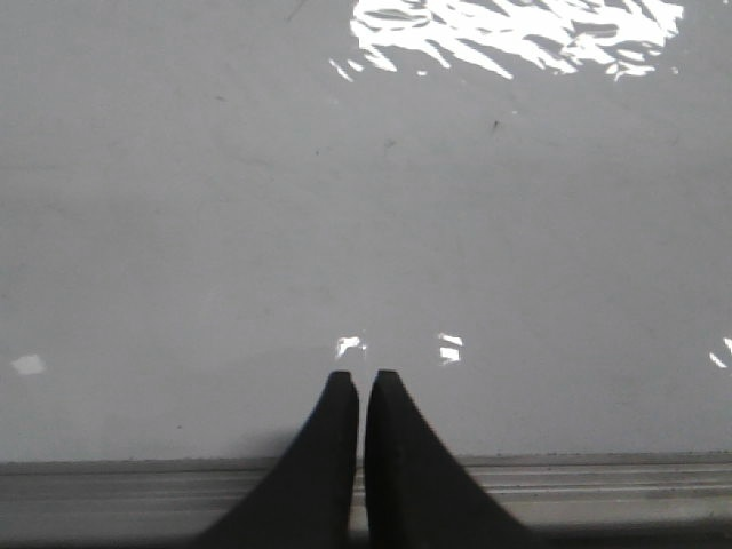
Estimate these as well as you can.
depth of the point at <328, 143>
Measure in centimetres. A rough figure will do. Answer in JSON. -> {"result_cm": 17}
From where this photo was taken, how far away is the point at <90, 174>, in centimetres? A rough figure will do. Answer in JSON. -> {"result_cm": 16}
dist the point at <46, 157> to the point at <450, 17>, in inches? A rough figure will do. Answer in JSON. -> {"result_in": 5}
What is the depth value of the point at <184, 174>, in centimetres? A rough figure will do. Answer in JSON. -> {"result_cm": 16}
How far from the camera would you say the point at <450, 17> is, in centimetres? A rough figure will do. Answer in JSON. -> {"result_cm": 17}
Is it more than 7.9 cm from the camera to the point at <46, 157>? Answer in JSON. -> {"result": true}
